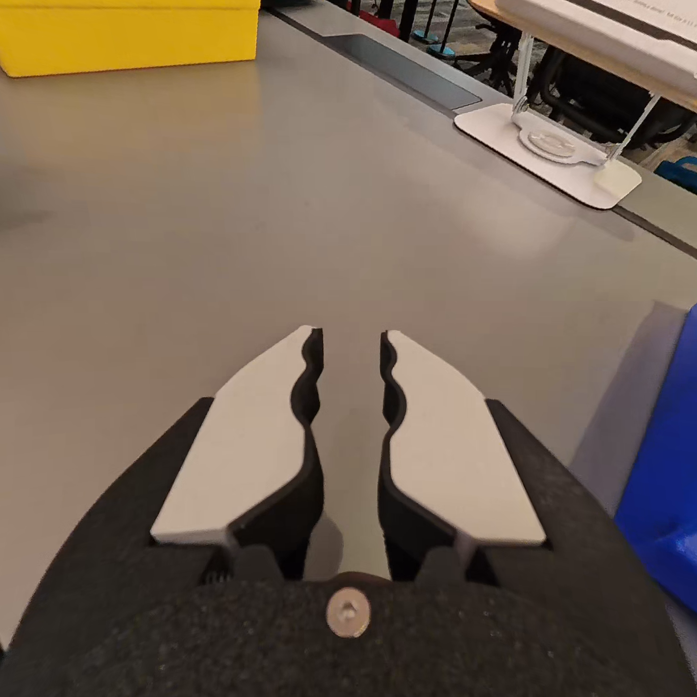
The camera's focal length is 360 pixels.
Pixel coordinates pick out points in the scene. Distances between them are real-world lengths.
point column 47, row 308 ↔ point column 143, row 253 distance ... 6.6 centimeters
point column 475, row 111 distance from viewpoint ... 51.2 centimeters
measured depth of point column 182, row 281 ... 24.1 centimeters
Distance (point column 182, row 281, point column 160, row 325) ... 3.9 centimeters
